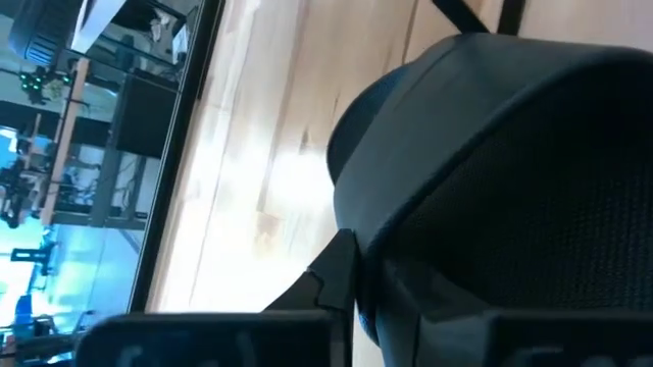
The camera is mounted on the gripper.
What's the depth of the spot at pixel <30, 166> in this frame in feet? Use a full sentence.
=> The z-distance from the camera to the spot at pixel <30, 166> is 9.4 feet.
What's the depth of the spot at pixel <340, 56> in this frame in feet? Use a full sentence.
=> The z-distance from the camera to the spot at pixel <340, 56> is 0.8 feet.
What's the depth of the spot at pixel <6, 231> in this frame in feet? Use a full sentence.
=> The z-distance from the camera to the spot at pixel <6, 231> is 9.4 feet.
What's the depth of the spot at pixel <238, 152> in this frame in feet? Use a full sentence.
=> The z-distance from the camera to the spot at pixel <238, 152> is 1.1 feet.
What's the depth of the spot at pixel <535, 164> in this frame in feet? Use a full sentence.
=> The z-distance from the camera to the spot at pixel <535, 164> is 0.4 feet.
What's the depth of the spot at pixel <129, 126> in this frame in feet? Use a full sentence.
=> The z-distance from the camera to the spot at pixel <129, 126> is 7.7 feet.
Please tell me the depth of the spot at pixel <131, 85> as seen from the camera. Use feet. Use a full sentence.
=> From where the picture was taken, the spot at pixel <131, 85> is about 7.6 feet away.
